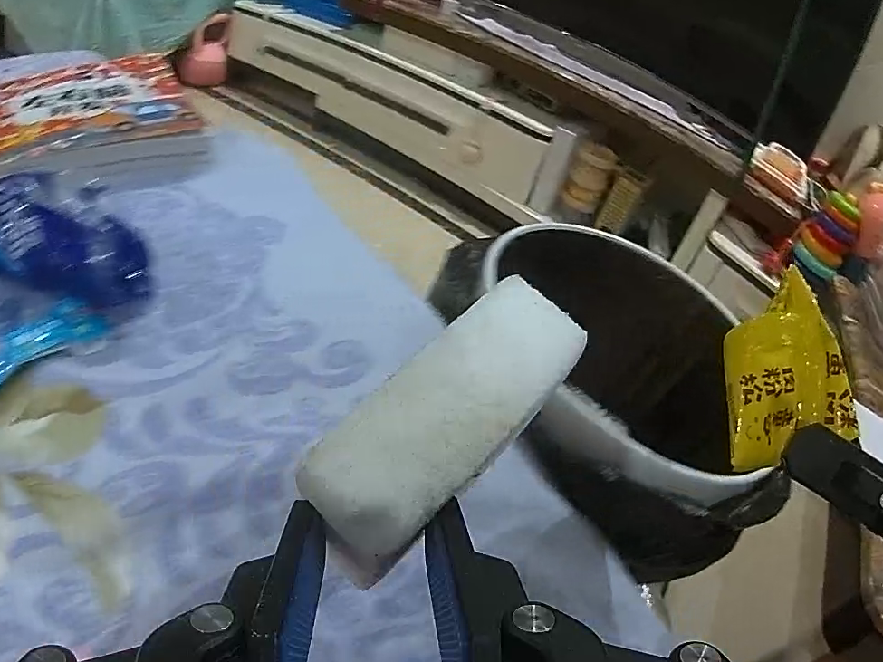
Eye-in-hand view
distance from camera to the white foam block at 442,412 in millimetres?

114

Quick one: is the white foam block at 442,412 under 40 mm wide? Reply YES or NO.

YES

